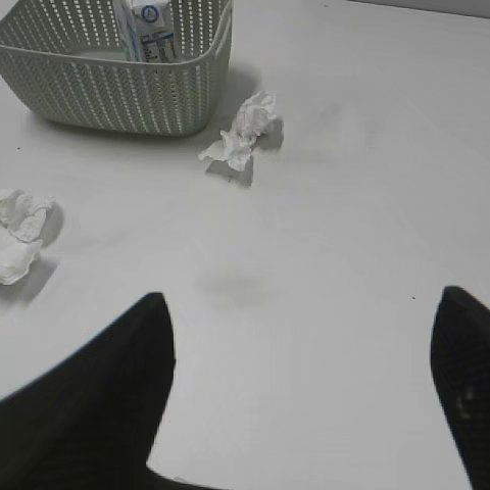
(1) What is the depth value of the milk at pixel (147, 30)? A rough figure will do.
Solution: The depth is 44 centimeters.
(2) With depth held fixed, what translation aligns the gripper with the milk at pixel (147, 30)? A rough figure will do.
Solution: Shift 13 centimeters left and 5 centimeters up.
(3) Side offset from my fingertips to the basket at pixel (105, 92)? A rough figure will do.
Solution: About 16 centimeters left, I think.
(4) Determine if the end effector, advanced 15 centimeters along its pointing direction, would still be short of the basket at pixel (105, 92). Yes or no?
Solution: yes
